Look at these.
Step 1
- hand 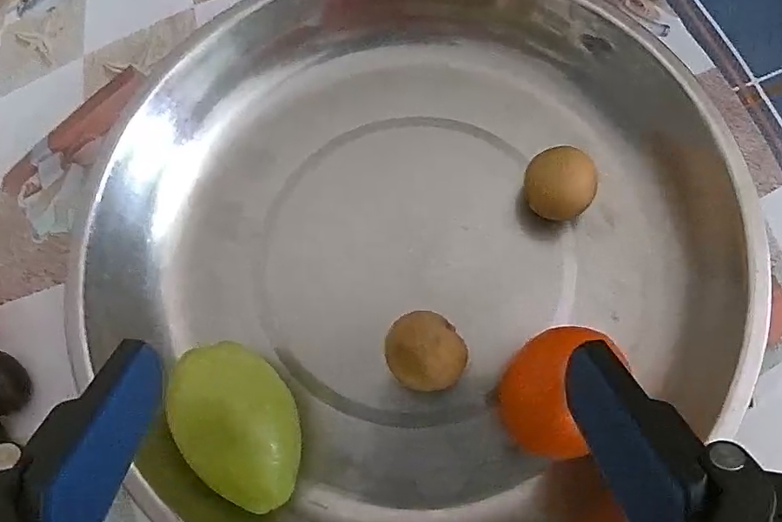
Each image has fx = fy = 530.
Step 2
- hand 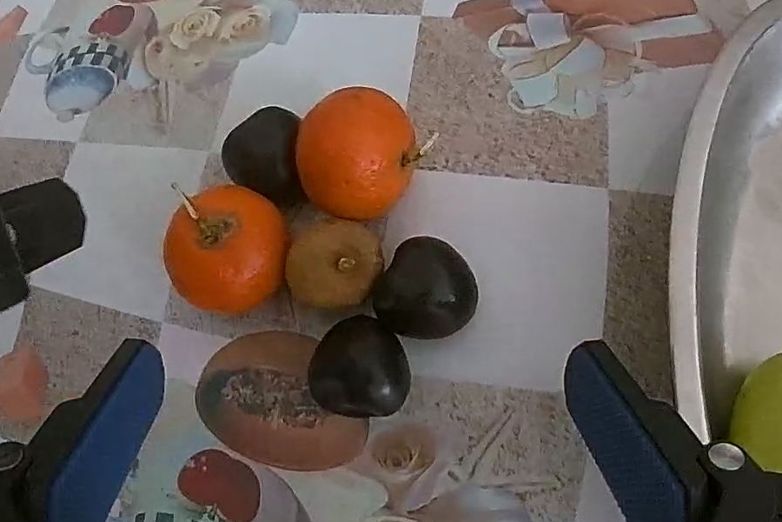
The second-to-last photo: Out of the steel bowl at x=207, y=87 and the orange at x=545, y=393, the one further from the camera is the steel bowl.
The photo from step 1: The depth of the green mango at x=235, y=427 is 136 millimeters.
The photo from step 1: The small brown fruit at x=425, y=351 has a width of 25 millimeters.
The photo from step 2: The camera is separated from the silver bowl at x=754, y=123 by 135 millimeters.
